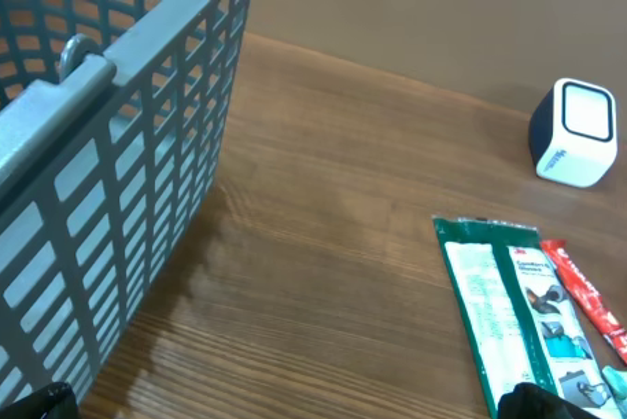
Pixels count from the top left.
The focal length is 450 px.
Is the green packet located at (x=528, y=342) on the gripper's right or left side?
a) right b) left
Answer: a
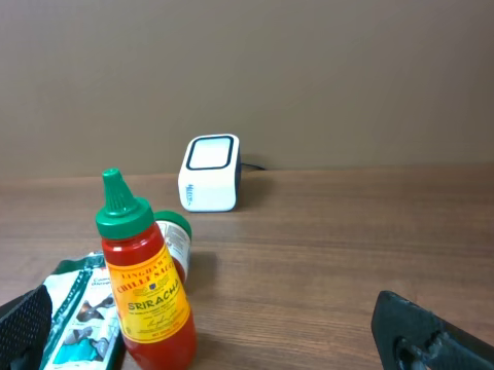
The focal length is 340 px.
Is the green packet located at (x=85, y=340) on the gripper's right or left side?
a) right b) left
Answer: b
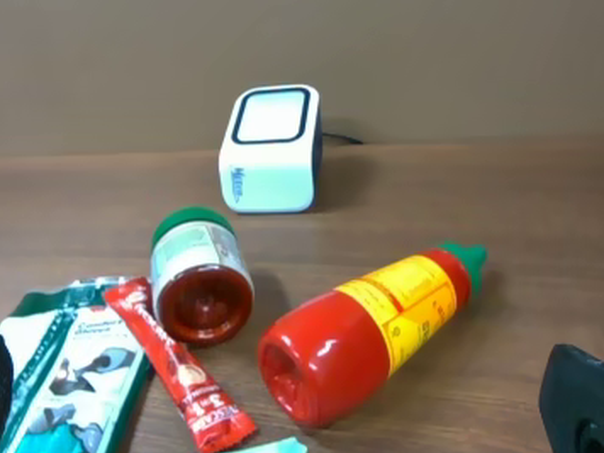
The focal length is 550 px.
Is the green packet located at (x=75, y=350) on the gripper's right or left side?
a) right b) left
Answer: b
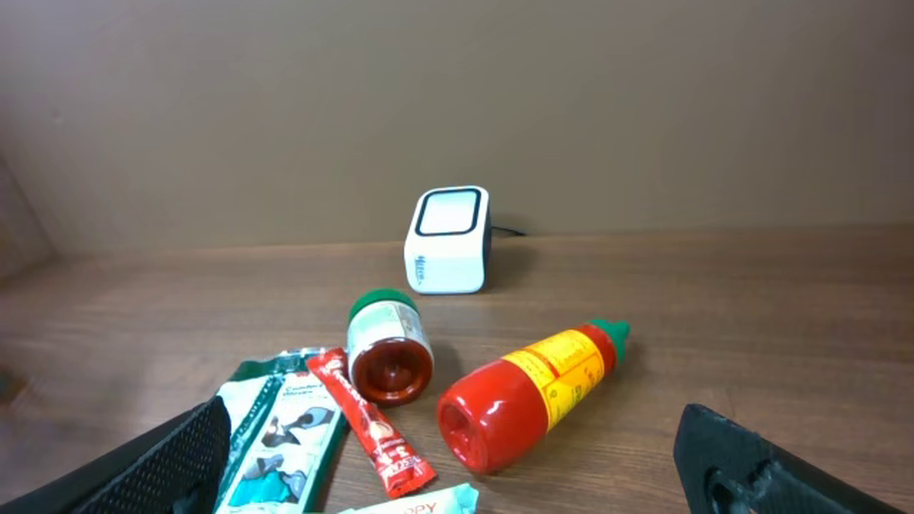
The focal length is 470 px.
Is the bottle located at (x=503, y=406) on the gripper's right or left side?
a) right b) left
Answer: a
